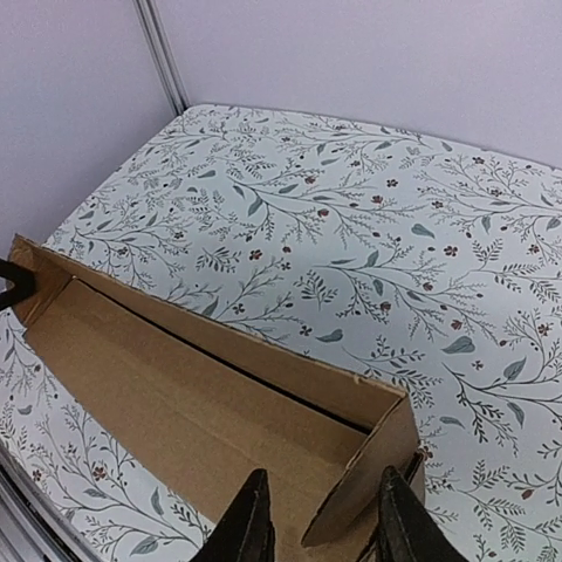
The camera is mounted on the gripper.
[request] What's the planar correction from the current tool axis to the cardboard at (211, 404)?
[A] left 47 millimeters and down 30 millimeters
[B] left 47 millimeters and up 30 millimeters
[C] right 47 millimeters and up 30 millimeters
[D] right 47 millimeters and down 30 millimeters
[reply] [A]
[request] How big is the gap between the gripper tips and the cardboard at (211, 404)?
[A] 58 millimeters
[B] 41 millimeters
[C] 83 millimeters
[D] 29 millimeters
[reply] [C]
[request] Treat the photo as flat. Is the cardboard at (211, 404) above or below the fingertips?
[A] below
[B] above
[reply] [B]
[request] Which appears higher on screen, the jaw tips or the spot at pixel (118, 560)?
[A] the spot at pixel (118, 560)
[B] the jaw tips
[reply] [B]
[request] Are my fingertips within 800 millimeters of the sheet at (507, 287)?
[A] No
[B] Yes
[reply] [B]
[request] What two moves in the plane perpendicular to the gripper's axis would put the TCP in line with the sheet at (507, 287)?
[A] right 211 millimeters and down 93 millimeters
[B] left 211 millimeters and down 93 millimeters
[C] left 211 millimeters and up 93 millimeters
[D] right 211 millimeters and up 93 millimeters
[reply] [A]
